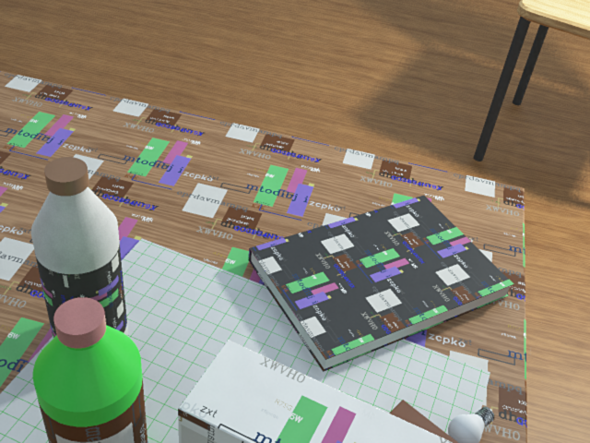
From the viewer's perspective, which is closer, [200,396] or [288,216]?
[200,396]

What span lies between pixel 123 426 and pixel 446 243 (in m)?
0.405

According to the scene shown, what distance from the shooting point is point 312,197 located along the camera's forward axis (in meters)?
0.804

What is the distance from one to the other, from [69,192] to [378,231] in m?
0.352

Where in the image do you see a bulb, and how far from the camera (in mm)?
(470, 425), 559 mm

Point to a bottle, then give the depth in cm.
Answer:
(89, 379), 43.0 cm

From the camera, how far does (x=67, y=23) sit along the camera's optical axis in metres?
2.335

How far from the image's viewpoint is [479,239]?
2.552ft

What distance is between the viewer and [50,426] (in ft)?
1.500

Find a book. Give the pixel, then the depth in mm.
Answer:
[375, 279], 685 mm

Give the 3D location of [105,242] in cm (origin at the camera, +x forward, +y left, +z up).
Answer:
(52.5, 14.5, -1.6)

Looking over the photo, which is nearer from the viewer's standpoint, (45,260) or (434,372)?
(45,260)

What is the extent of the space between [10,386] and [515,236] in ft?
1.797

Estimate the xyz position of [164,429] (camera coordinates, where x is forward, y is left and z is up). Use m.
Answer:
(0.560, 0.106, -0.169)

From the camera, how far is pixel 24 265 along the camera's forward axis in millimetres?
681

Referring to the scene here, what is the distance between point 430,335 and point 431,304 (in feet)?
0.099

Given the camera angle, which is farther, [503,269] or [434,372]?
[503,269]

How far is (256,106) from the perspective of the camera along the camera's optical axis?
6.772 ft

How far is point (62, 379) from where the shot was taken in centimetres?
43.0

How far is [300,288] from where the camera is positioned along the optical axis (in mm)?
666
